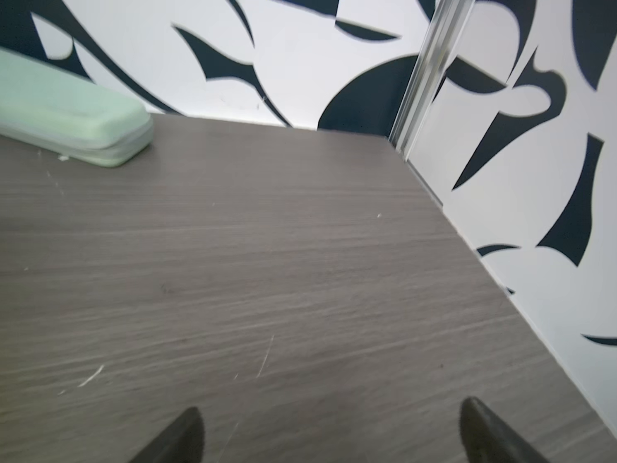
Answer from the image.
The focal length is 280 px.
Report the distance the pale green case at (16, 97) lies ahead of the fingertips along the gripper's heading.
19.7 cm.
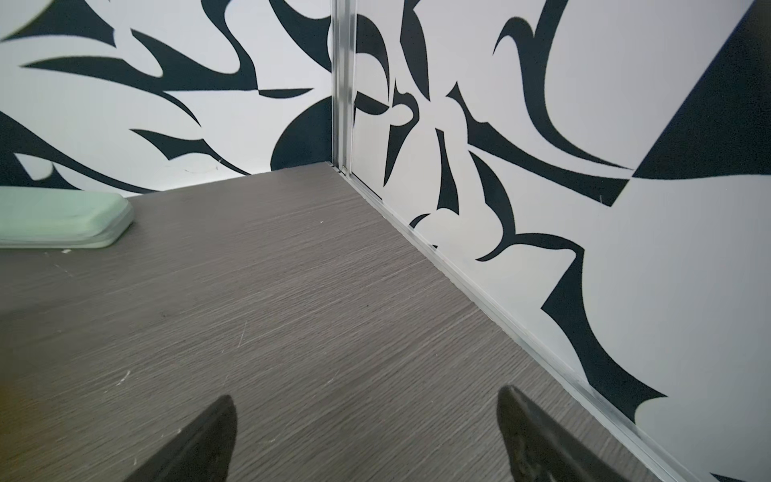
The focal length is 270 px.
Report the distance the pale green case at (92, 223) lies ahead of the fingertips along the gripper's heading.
22.6 cm.
